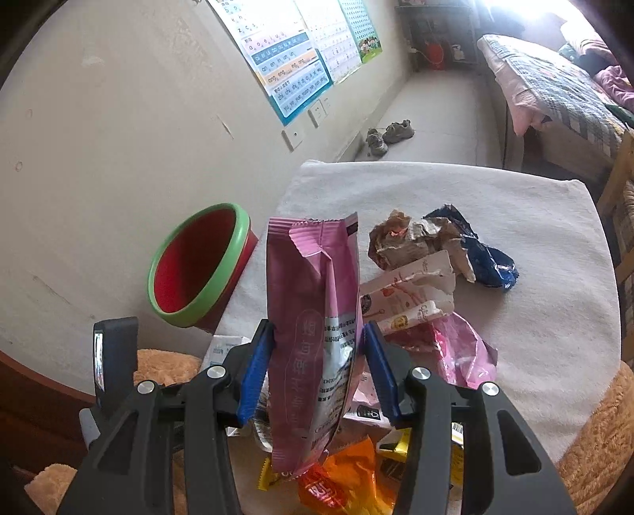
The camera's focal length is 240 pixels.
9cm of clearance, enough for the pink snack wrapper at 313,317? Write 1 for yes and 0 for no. 1
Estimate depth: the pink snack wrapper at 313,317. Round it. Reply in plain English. About 9cm from the camera.
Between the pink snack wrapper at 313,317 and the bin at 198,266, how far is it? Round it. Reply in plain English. 49cm
